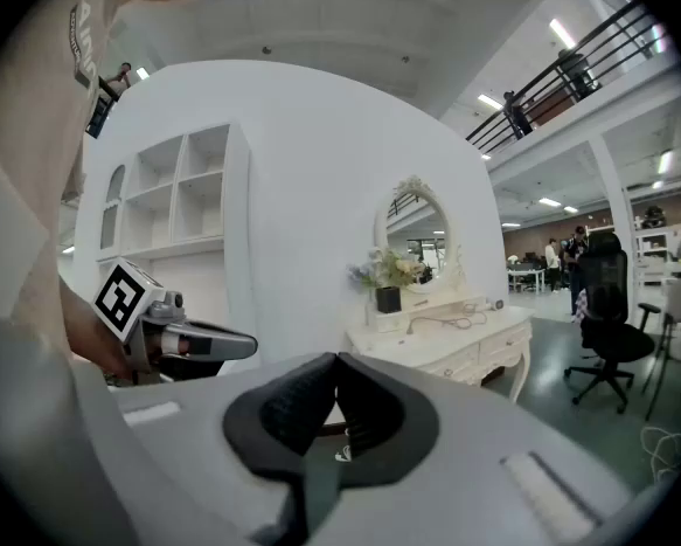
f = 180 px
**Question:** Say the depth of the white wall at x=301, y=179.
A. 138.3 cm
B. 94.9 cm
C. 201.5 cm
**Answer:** B

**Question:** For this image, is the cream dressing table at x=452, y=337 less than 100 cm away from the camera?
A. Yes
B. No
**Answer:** A

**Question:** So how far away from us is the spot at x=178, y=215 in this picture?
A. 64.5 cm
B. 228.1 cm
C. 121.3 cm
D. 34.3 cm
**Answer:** A

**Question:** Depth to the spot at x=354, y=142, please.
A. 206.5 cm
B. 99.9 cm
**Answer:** B

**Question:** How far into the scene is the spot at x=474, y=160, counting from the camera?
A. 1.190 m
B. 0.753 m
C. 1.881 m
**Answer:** A

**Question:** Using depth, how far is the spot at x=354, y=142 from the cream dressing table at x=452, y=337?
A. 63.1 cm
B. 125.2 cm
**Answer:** B

